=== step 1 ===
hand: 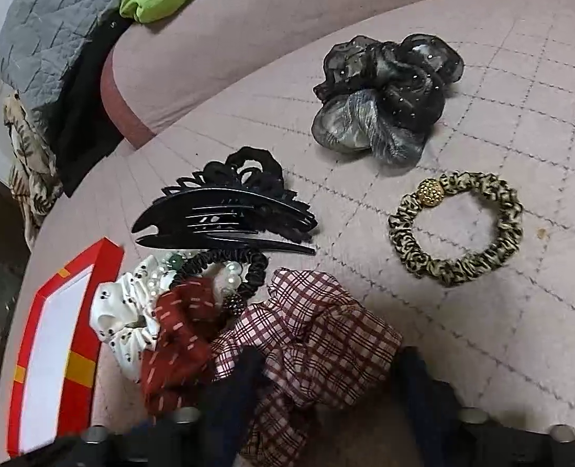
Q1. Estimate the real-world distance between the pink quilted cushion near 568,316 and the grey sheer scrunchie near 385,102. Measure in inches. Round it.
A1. About 5 inches apart.

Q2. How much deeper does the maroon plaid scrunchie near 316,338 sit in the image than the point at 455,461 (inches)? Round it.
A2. Approximately 2 inches.

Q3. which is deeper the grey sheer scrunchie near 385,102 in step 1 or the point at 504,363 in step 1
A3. The grey sheer scrunchie near 385,102 in step 1 lies farther out.

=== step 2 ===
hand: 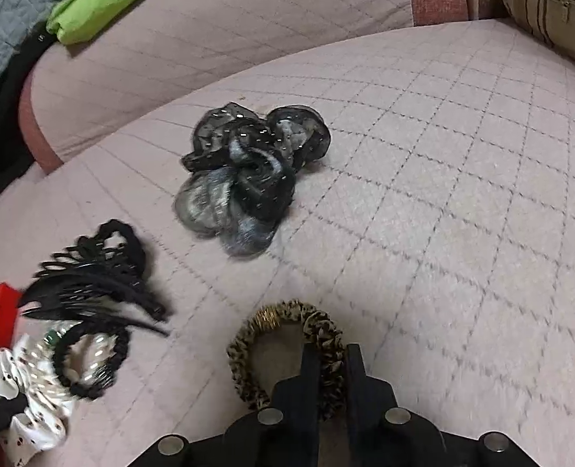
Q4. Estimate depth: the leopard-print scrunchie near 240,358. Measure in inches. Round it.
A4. It's roughly 5 inches from the lens.

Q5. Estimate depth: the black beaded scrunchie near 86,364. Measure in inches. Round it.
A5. That's 7 inches.

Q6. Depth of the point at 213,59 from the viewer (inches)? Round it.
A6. The camera is 16 inches from the point at 213,59.

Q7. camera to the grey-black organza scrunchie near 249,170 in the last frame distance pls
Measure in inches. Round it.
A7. 6 inches.

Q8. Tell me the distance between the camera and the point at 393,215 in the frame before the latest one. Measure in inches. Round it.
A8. Roughly 6 inches from the viewpoint.

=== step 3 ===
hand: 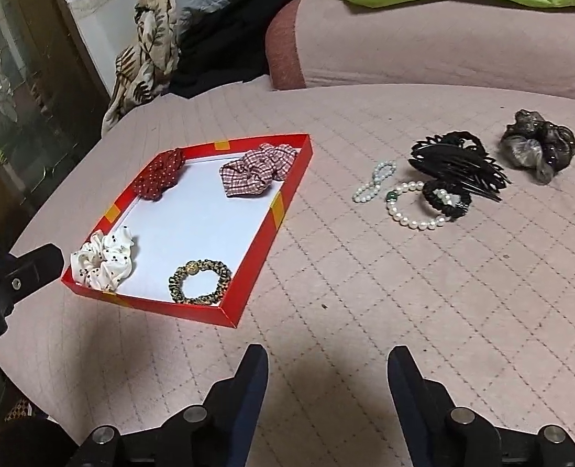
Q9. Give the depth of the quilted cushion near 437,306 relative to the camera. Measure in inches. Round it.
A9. Somewhere near 9 inches.

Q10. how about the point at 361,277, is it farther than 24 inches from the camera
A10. No

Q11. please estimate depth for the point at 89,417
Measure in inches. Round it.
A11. It's 9 inches away.

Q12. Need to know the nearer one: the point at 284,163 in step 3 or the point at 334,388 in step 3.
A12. The nearer one is the point at 334,388 in step 3.

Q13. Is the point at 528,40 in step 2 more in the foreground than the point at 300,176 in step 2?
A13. No

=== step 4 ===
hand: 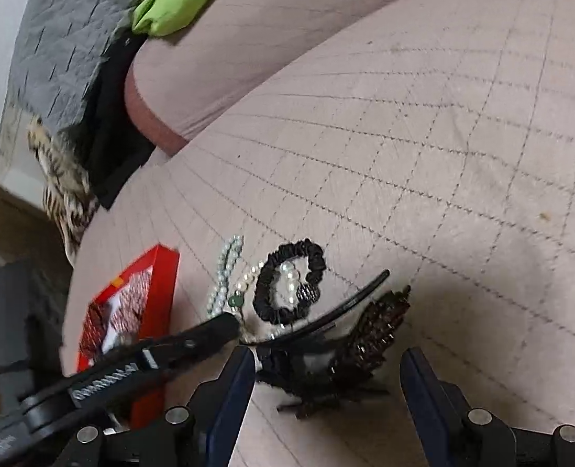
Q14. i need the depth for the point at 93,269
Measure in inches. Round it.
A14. That's 26 inches.

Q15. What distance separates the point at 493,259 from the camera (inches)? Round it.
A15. 5 inches, roughly.

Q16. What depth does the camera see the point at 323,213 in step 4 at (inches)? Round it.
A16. Depth: 9 inches.

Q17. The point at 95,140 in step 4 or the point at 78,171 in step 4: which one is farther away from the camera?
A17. The point at 78,171 in step 4 sits farther back.

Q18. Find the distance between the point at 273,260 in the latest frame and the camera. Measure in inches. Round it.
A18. Roughly 9 inches.

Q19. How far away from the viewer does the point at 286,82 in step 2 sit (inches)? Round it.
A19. It's 12 inches away.

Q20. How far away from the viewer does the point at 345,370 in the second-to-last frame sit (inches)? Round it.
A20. About 8 inches.

